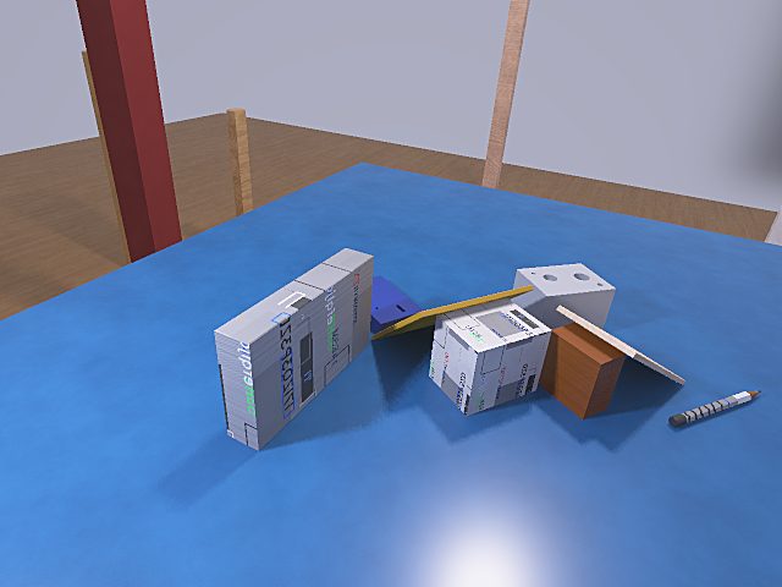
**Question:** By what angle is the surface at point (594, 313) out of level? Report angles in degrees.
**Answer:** 90

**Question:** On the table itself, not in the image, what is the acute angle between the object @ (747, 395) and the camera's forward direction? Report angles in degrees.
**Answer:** 64

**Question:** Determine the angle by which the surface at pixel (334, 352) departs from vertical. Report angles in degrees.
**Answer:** 0

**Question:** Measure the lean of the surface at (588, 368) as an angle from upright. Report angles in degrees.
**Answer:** 0

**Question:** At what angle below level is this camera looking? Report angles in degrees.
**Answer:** 29

